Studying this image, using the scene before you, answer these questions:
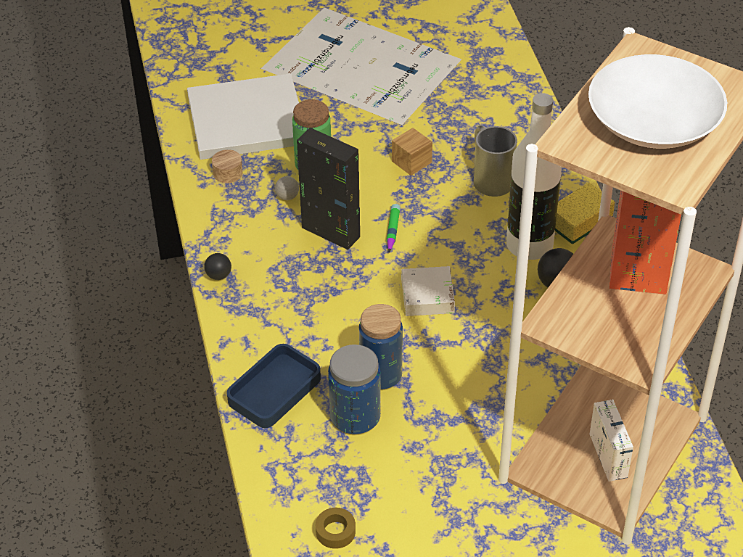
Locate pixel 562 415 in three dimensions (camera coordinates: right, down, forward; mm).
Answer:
(277, 199, 2303)

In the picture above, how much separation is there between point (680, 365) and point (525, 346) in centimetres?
23.2

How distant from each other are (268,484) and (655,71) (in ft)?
2.678

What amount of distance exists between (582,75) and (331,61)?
60.29 inches

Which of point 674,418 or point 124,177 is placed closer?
point 674,418

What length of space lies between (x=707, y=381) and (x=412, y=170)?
0.668 m

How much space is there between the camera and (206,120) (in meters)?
2.738

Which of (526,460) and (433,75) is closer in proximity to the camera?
(526,460)

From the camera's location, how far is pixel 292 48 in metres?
2.902

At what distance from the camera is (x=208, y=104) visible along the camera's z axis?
2.766 metres

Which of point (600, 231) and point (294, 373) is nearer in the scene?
point (600, 231)

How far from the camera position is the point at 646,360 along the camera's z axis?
196.9 centimetres

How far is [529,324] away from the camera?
2012 millimetres

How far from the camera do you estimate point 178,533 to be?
3.270 meters

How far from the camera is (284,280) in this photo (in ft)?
8.221

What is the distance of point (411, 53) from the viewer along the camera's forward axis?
2.890m

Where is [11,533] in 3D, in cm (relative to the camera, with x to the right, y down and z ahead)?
(-74.1, 52.6, 327.3)
